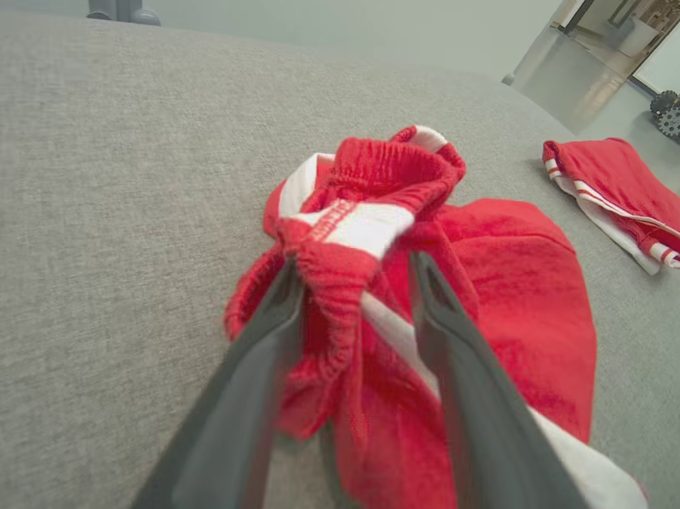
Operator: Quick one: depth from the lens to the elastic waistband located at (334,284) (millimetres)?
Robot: 78 millimeters, roughly.
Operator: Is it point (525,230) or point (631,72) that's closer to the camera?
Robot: Point (525,230), by the look of it.
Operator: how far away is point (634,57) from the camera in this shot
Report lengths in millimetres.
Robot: It's roughly 3444 millimeters from the lens.
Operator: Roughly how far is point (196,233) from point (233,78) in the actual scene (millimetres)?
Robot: I'd say 143 millimeters.
